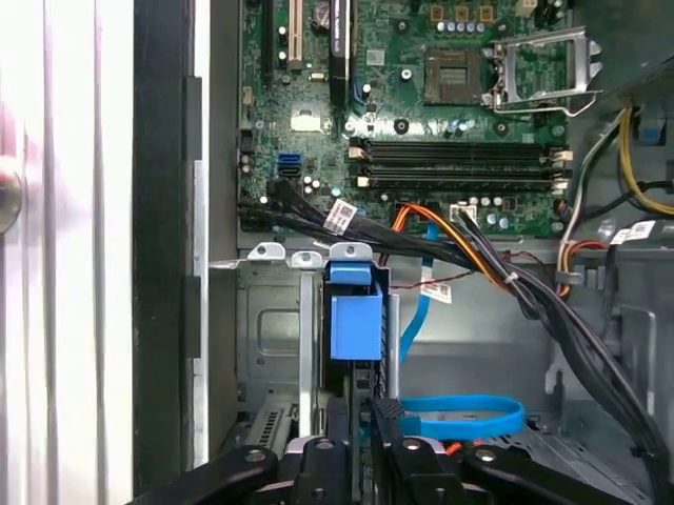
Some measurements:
Give me the range from the camera to the grey sheet-metal drive cage located at (269, 327). [inches] Leave out the unit.
12.9
Tell me how far into the scene pixel (202, 438) sits, measured from the camera. [inches] Leave out the unit.
6.4
Ranking the disk located at (352, 317) and pixel (530, 411) by distance from the camera, which comes out farther?
pixel (530, 411)
Please tell me the depth of pixel (376, 93) as seen from the camera. [inches] Leave out the unit.
12.2
Seen from the camera, which is farther off, pixel (425, 466) or pixel (544, 96)?
pixel (544, 96)
